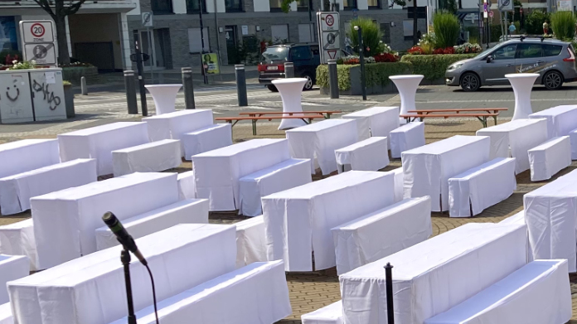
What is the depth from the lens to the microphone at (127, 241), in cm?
423.4
